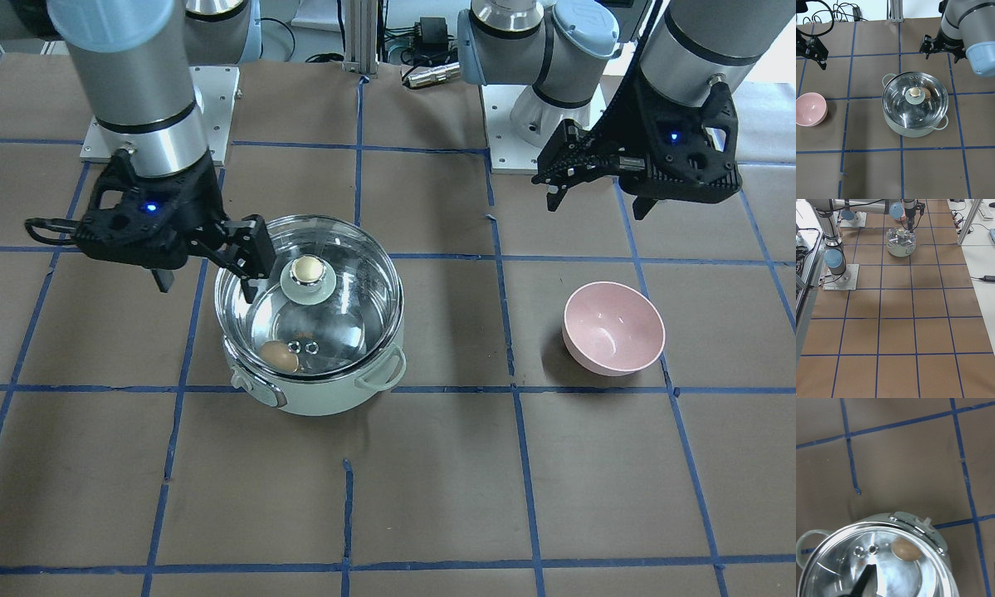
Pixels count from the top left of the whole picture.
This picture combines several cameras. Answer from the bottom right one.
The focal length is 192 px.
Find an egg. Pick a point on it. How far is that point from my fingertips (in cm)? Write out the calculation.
Where the fingertips would meet: pixel (934, 568), depth ≈ 16.0 cm
Egg: pixel (906, 550), depth ≈ 33.8 cm
Ahead = object depth - fingertip depth = 33.8 - 16.0 = 17.8 cm
Right of the fingertips ≈ -3.8 cm
Down from the fingertips ≈ 3.6 cm
Distance = √(ahead² + right² + down²) = √(17.8² + (-3.8)² + 3.6²) = 18.6 cm
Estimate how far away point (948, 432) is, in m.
0.413
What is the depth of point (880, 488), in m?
0.420
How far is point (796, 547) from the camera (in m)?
0.324
